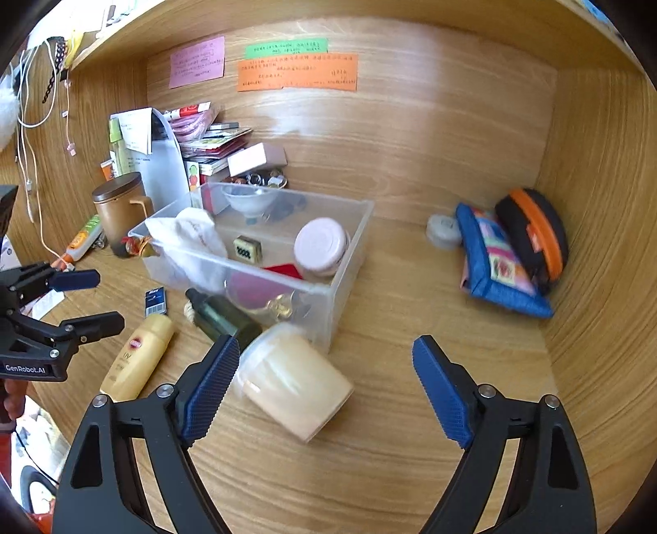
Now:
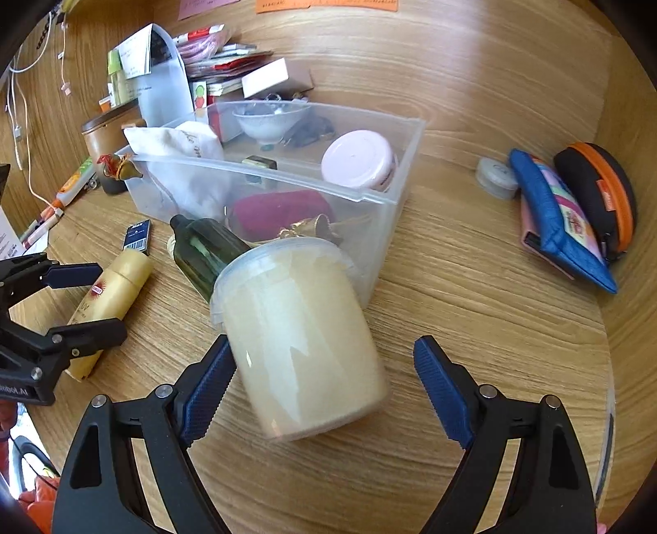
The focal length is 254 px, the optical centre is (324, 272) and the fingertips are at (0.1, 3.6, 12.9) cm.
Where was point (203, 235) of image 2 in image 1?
[214, 306]
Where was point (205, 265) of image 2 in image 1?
[219, 328]
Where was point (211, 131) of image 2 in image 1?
[208, 217]
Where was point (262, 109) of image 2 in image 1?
[245, 189]
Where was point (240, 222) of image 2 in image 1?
[237, 292]
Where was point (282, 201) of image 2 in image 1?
[267, 280]
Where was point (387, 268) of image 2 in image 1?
[344, 324]
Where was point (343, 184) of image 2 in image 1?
[309, 265]
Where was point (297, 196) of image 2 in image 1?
[277, 276]
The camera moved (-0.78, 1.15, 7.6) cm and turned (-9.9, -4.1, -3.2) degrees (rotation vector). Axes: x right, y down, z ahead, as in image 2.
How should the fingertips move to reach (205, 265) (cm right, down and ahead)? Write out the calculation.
In image 1: (219, 328)
Lens distortion: too large to triangulate
Depth ≈ 12.8 cm
Right of the camera ≈ -6.5 cm
Down from the camera ≈ -0.4 cm
From the fingertips = (right, down, depth) - fingertips = (-6.5, -0.4, 12.8) - (0.1, 3.6, 12.9) = (-6.6, -4.0, -0.1) cm
Would closing now pinch that exact spot? no
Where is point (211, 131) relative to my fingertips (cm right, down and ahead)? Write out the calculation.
In image 1: (208, 217)
Lens distortion: too large to triangulate
Depth ≈ 18.6 cm
Right of the camera ≈ -10.1 cm
Down from the camera ≈ -12.7 cm
From the fingertips = (right, down, depth) - fingertips = (-10.1, -12.7, 18.6) - (0.1, 3.6, 12.9) = (-10.2, -16.3, 5.7) cm
Would closing now pinch that exact spot? no
